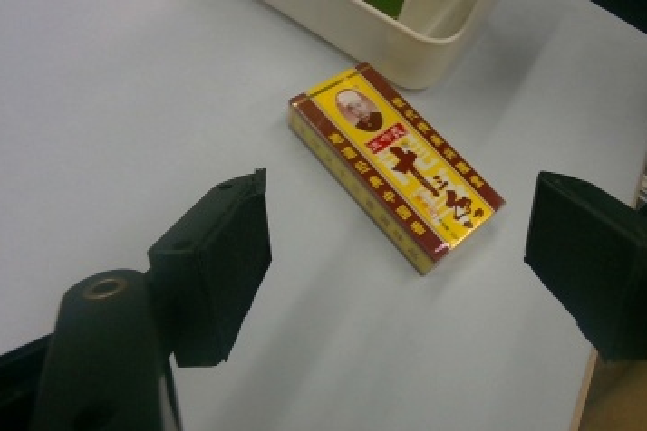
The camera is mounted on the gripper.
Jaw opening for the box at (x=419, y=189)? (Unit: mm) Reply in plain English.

The real width of the box at (x=419, y=189) is roughly 61 mm.

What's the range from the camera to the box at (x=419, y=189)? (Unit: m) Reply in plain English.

Looking through the camera, the box at (x=419, y=189) is about 0.209 m away.

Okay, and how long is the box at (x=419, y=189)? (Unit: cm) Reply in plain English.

The span of the box at (x=419, y=189) along its longest direction is 11.8 cm.

